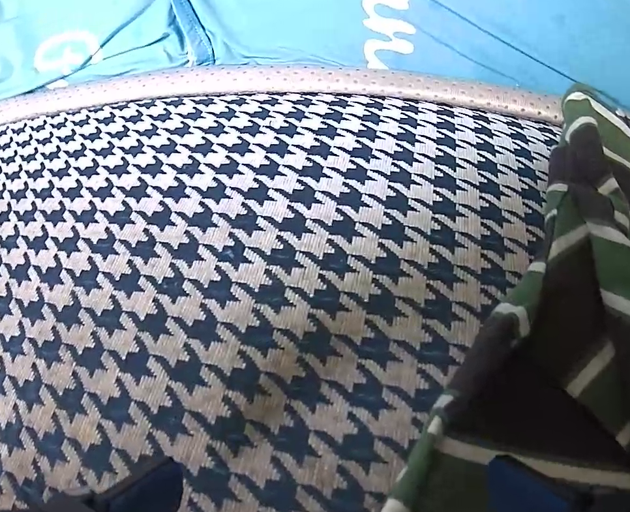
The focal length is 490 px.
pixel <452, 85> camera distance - 34.3 centimetres.
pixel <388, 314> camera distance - 20.6 centimetres.
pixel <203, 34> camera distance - 36.6 centimetres.
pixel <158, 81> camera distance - 37.0 centimetres.
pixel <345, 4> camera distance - 34.3 centimetres.
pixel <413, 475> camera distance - 14.1 centimetres.
